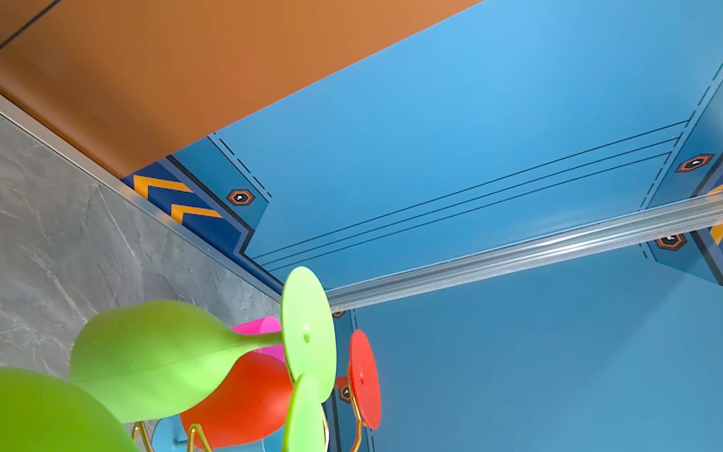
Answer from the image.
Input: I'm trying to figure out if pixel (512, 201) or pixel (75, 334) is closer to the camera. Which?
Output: pixel (75, 334)
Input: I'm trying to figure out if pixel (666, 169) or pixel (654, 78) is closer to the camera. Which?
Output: pixel (654, 78)
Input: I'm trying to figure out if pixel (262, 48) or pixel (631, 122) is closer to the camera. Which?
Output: pixel (262, 48)
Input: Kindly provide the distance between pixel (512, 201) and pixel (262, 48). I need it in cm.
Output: 53.4
